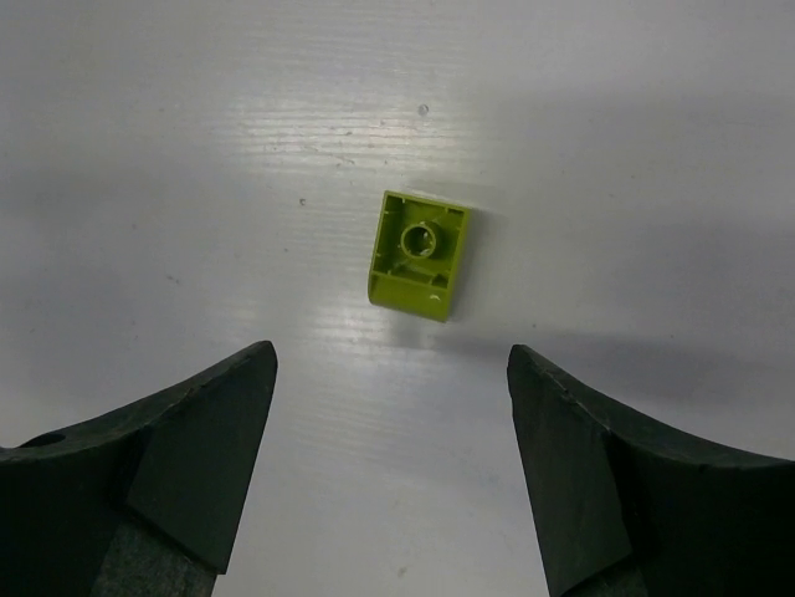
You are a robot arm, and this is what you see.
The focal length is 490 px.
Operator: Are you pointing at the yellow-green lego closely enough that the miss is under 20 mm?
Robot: Yes.
